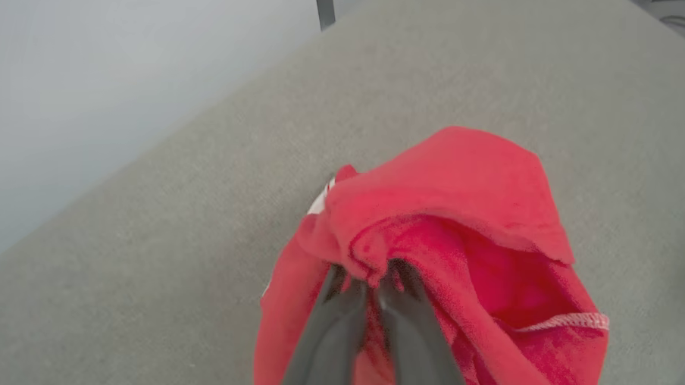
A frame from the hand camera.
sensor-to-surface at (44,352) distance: 31.6 centimetres
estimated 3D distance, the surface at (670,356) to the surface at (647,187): 16.2 centimetres
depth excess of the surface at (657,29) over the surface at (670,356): 13.9 centimetres
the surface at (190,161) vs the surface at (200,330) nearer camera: The surface at (200,330)
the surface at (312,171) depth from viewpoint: 36.0 centimetres
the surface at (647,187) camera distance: 34.1 centimetres
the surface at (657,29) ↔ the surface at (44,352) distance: 74.4 centimetres
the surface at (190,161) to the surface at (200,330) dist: 16.9 centimetres
